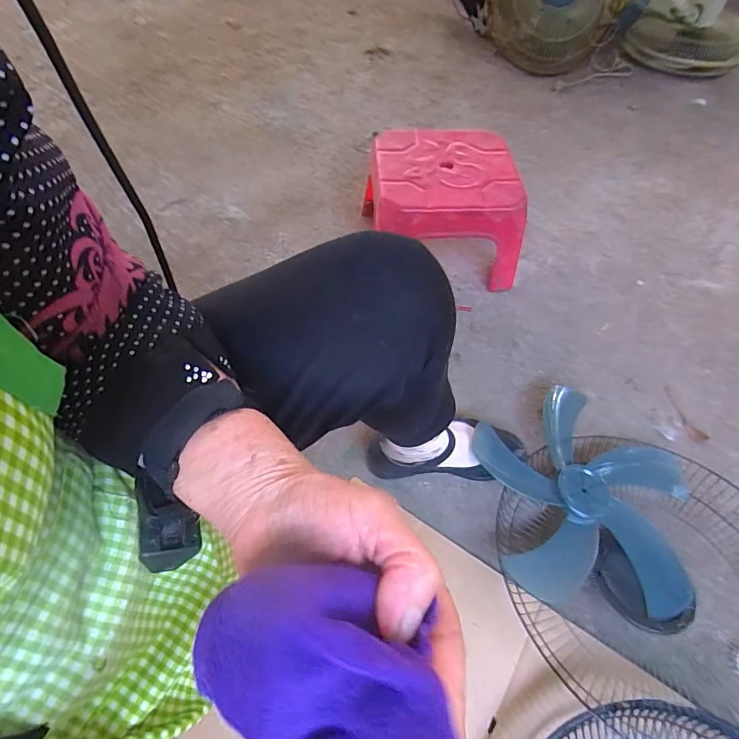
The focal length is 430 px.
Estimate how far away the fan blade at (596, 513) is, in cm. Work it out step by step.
Edges: (557, 386), (557, 604)
Actual size ≈ 32.0 cm
Size in the image = 604 - 386 = 218 px
Distance = focal length · actual size / size in the image = 430 · 32.0 / 218 = 63.1 cm
